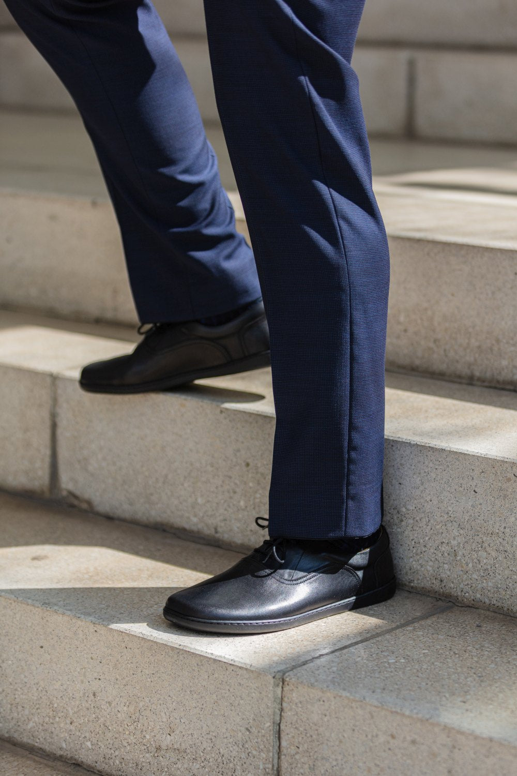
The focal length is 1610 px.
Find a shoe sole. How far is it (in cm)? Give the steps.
Location: (284, 621)
Opposite edges: (166, 618), (394, 593)
Size in the image = √((394 − 166)² + (618 − 593)²) = 229 px
Actual size ≈ 28.0 cm
Depth = focal length × actual size ÷ size in the image = 1610 × 28.0 ÷ 229 = 196.9 cm
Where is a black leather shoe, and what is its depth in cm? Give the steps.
Location: (286, 587)
Opposite edges: (164, 614), (391, 564)
Size in the image = √((391 − 164)² + (614 − 564)²) = 232 px
Actual size ≈ 28.5 cm
Depth = focal length × actual size ÷ size in the image = 1610 × 28.5 ÷ 232 = 197.8 cm
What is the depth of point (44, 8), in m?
2.14
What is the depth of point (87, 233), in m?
2.73
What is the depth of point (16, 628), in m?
2.10
